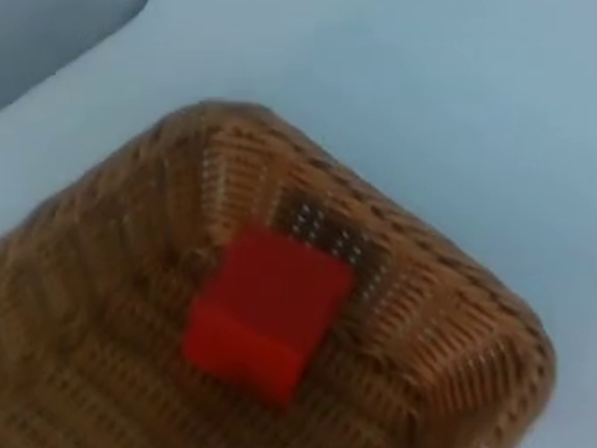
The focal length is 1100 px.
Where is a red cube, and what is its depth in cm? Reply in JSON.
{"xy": [262, 316], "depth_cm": 42.4}
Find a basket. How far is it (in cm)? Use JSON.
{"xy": [31, 393], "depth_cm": 45.8}
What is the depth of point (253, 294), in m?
0.428
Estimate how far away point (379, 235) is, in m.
0.449
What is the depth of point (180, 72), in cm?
57.5
